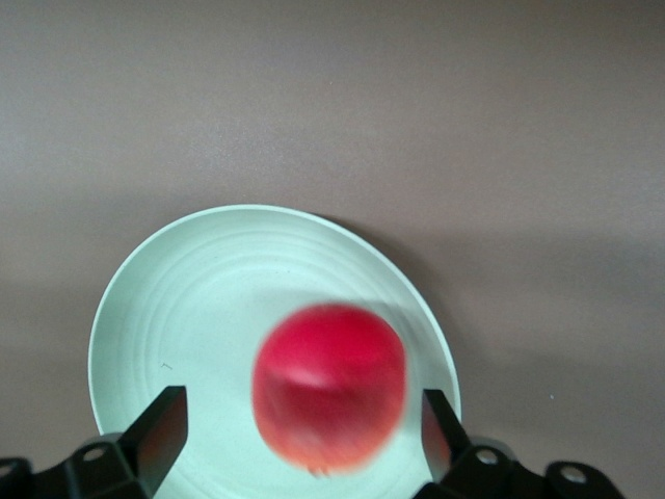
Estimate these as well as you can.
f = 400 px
Q: What's nearer the camera in this picture, the red pomegranate located at <329, 387> or the surface at <69, 157>?
A) the red pomegranate located at <329, 387>
B) the surface at <69, 157>
A: A
Q: Depth of the pale green plate located at <208, 281> from the viewer?
A) 24.6 centimetres
B) 12.8 centimetres
A: A
Q: At what distance from the camera does the surface at <387, 226> appear?
A) 12.1 centimetres
B) 22.9 centimetres
A: B
Q: Depth reading at the surface at <51, 16>?
A) 25.6 centimetres
B) 52.5 centimetres
A: A
Q: Tell me the distance between the camera and the surface at <450, 301>.
A) 48.9 centimetres
B) 4.9 centimetres
C) 10.5 centimetres
D) 22.7 centimetres
A: D
Q: What's the 3D distance the surface at <270, 200> to the pale green plate located at <208, 281>?
A) 14.1 centimetres
B) 9.4 centimetres
C) 21.2 centimetres
D) 6.3 centimetres
A: D
